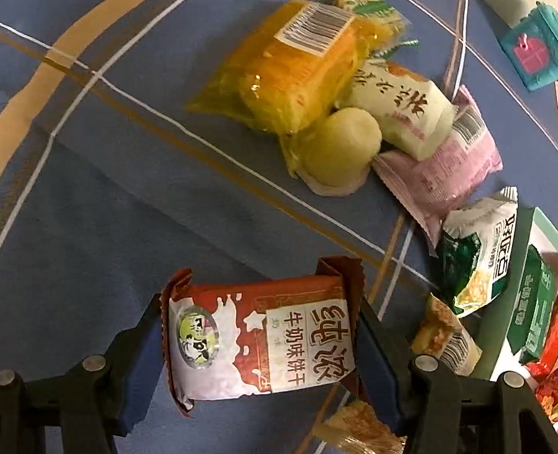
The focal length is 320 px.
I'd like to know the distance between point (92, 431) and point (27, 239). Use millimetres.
119

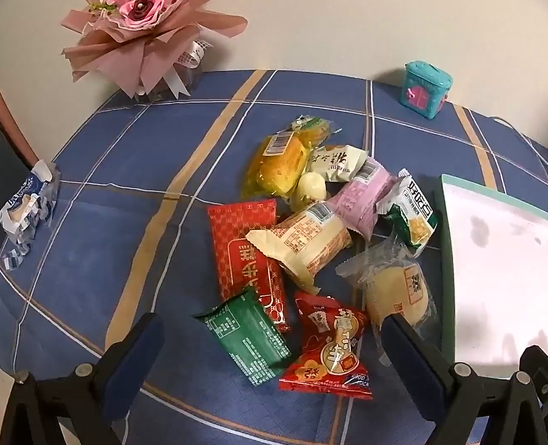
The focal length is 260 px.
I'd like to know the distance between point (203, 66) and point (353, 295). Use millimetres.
580

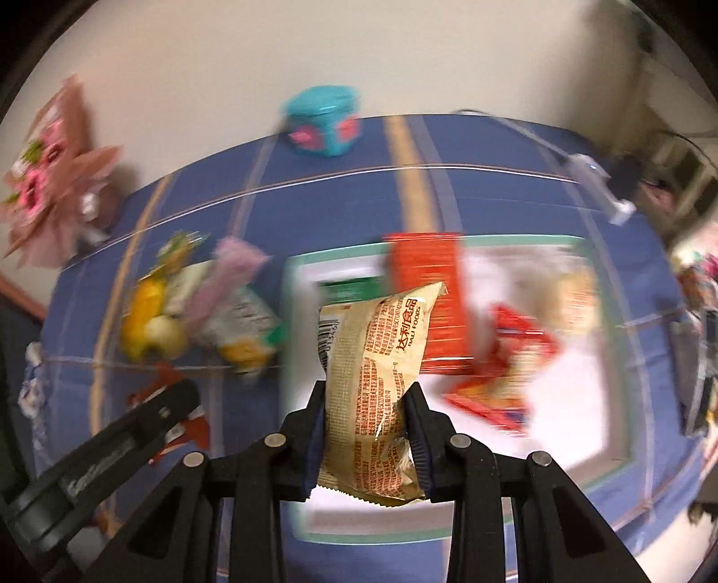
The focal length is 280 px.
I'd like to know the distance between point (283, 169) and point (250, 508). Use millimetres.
381

